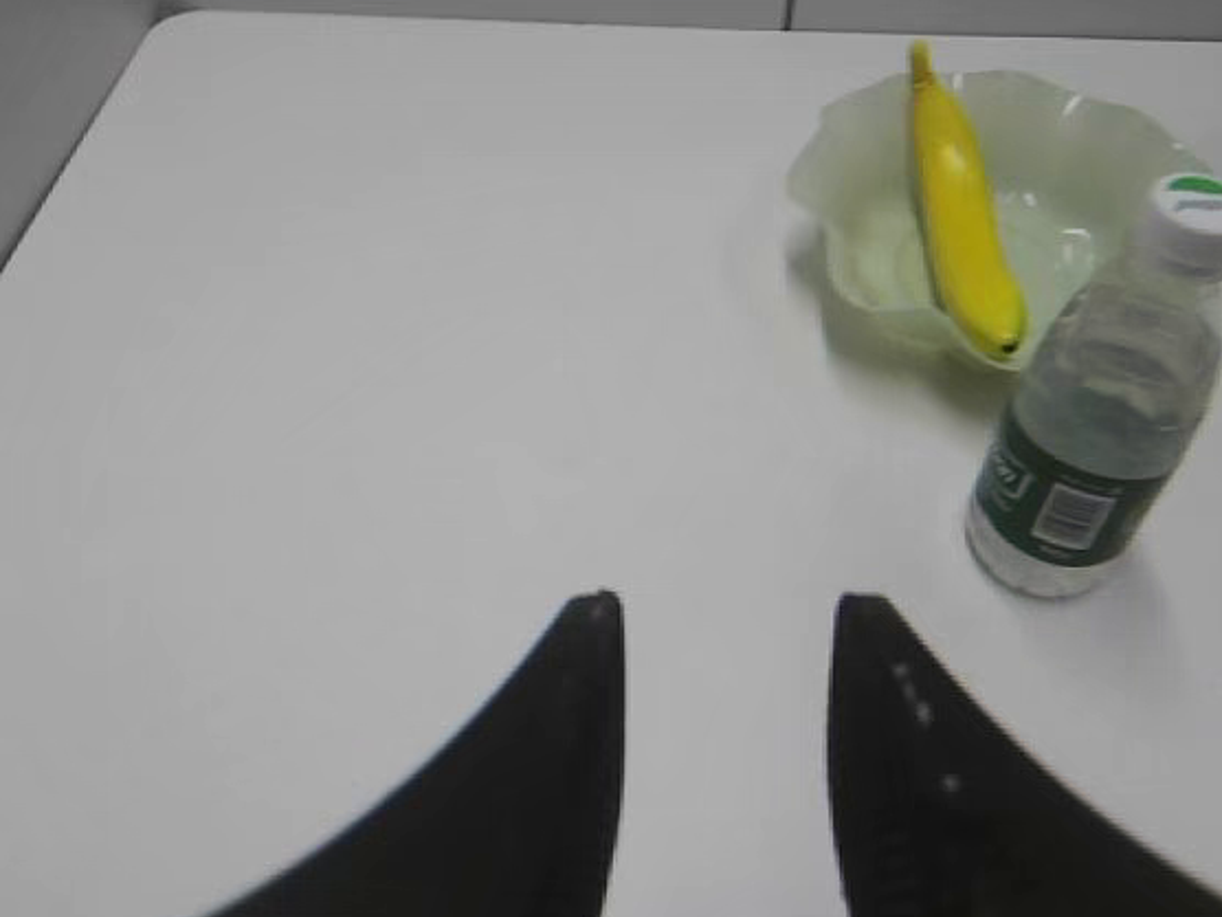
physical length of the bottle - 16 cm
